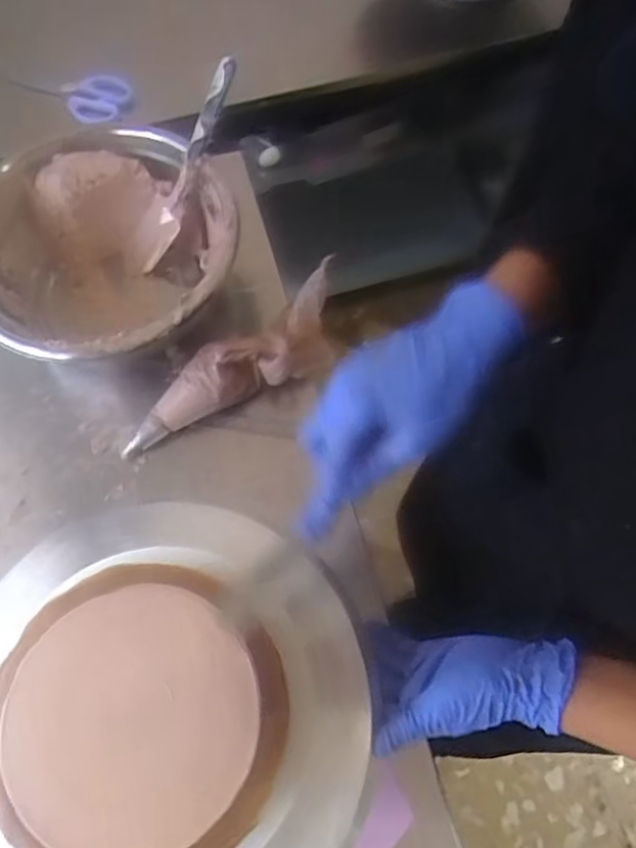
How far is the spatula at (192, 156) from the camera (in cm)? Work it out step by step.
Opposite edges: (227, 57), (152, 270)
Real size ≈ 23.4 cm
Size in pixels = √((227 - 152)² + (270 - 57)²) = 226 px
Focal length ≈ 660 px
Depth = focal length · real size / size in pixels = 660 · 23.4 / 226 = 68.3 cm
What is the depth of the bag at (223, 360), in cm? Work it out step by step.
Opposite edges: (121, 455), (324, 306)
Real size ≈ 24.8 cm
Size in pixels = √((324 - 121)² + (455 - 306)²) = 252 px
Depth = focal length · real size / size in pixels = 660 · 24.8 / 252 = 65.0 cm
